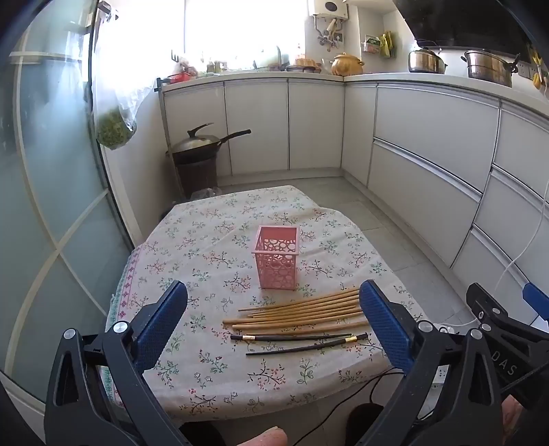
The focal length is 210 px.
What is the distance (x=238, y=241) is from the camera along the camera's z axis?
52.5 cm

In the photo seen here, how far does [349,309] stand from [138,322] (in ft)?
1.155

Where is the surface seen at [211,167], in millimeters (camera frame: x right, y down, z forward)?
(-358, -320, 1134)

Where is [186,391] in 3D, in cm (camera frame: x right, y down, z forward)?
(-13.0, 24.7, 22.0)

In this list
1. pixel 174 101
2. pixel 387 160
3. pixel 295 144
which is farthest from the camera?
pixel 295 144

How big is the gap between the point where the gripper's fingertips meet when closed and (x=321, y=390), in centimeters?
24.1

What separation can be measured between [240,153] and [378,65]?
4.595 ft

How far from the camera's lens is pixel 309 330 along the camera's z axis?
315 mm

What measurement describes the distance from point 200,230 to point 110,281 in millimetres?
293

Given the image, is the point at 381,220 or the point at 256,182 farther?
the point at 256,182

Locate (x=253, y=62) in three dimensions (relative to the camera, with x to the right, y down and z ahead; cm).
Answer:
(-18.6, -140.3, 144.2)

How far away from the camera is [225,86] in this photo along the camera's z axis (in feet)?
3.548

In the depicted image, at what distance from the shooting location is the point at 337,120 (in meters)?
1.314

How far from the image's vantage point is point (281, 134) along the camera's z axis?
132.1 centimetres

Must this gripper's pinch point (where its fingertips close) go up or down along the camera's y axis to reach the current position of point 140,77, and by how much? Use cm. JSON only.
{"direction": "up", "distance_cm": 37.8}

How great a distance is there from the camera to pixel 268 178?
4.895 feet

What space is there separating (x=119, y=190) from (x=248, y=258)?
42.3 centimetres

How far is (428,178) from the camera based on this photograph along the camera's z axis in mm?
689

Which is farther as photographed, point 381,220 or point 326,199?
point 326,199

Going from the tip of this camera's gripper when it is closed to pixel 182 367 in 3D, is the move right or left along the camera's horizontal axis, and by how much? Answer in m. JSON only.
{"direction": "left", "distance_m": 0.144}

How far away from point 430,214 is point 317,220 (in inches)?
21.34

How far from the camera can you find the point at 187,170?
3.534 ft

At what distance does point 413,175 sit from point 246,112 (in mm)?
1028

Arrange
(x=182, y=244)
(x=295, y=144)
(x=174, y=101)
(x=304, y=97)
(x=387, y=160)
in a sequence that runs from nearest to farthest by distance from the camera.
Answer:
1. (x=182, y=244)
2. (x=387, y=160)
3. (x=174, y=101)
4. (x=304, y=97)
5. (x=295, y=144)

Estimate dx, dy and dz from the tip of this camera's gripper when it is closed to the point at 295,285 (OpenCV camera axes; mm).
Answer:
(42, 85, 272)

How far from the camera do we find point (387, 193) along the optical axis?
1.003 metres
